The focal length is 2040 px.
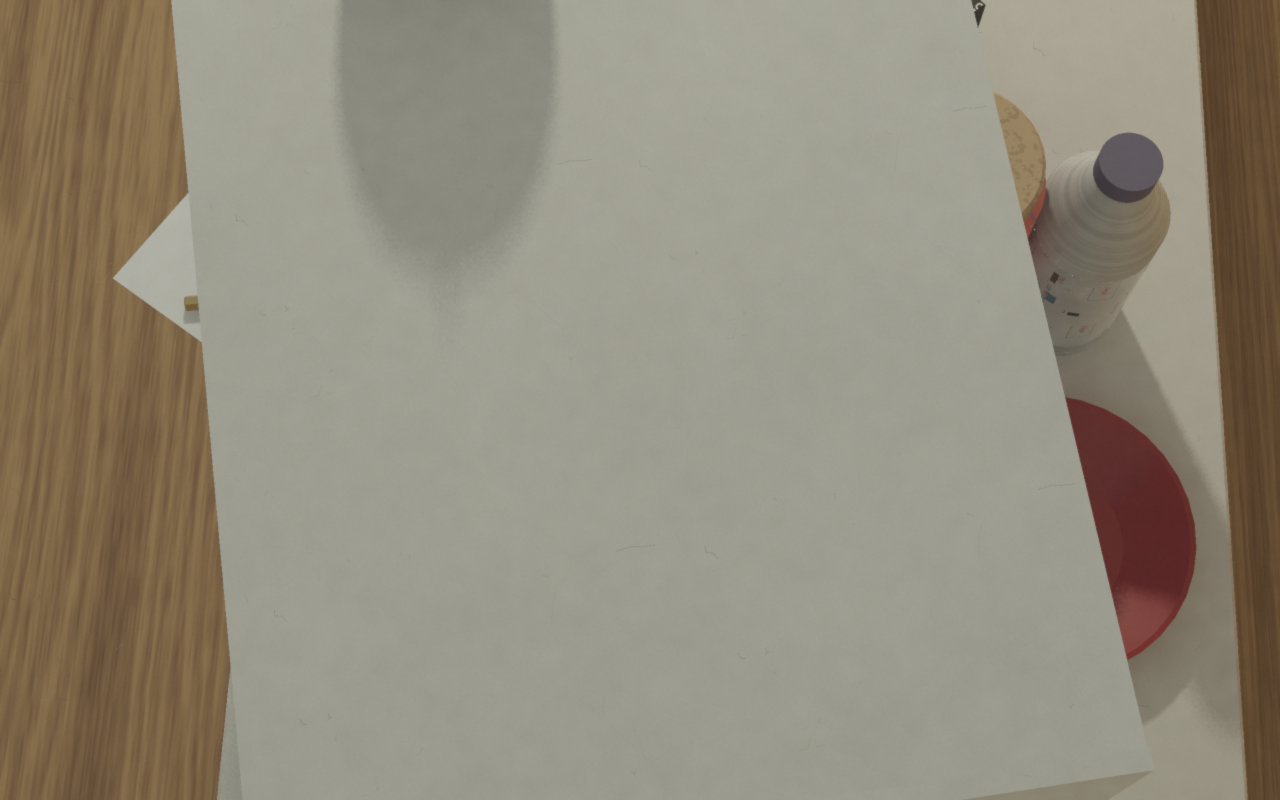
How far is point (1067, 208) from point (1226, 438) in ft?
2.38

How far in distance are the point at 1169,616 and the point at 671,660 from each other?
49.3 centimetres

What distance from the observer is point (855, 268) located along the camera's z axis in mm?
651

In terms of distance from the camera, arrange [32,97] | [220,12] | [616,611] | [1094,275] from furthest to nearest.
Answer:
[32,97] > [1094,275] > [220,12] > [616,611]

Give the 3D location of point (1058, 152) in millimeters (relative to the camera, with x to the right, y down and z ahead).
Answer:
(234, -138, 1138)

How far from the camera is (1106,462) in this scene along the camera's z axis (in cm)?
106.6

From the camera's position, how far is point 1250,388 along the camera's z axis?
158.1cm

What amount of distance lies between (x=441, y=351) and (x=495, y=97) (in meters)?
0.09

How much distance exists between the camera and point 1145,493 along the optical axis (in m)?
1.06

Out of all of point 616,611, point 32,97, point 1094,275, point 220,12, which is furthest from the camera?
point 32,97

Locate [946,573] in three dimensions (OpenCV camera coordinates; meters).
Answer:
(0.093, 0.053, 0.618)

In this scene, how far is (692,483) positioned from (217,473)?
0.479 ft

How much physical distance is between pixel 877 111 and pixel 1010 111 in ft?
1.07

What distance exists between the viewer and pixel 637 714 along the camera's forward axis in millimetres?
603

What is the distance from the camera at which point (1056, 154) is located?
1137 millimetres

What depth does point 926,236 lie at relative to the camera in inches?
25.79

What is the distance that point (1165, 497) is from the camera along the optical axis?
1.05 meters

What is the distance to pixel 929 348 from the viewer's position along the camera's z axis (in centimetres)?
64.2

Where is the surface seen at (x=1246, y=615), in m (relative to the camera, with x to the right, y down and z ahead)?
(0.467, 0.166, 1.570)

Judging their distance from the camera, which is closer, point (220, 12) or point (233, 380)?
point (233, 380)

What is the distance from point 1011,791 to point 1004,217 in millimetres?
184
